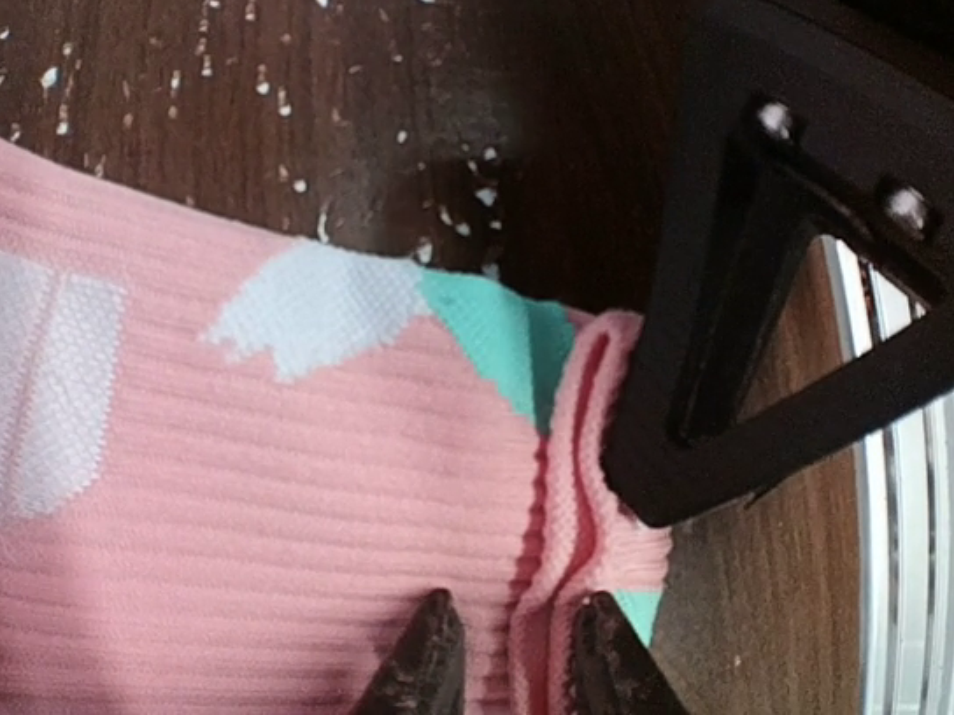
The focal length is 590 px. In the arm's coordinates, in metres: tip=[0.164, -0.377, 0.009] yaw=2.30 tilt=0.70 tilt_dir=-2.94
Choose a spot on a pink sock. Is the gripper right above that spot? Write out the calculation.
Pink sock: pixel (227, 438)
Spot straight below the gripper: (519, 618)
Offset right in the image ≈ -0.049 m
Offset up in the image ≈ 0.031 m
Image right, in the arm's axes = (cos(yaw), sin(yaw)) = (cos(2.30), sin(2.30)) = (-0.666, 0.746)
Image up, in the arm's axes = (-sin(yaw), cos(yaw)) = (-0.746, -0.666)
Move = offset right × image right + offset up × image up = -0.049 × (-0.666, 0.746) + 0.031 × (-0.746, -0.666) = (0.010, -0.057) m
New position = tip + move = (0.164, -0.377) + (0.010, -0.057) = (0.174, -0.434) m
Length of the move = √(0.010² + (-0.057)²) = 0.058 m
Lined up (within 0.02 m)? 0.058 ≥ 0.02, so no
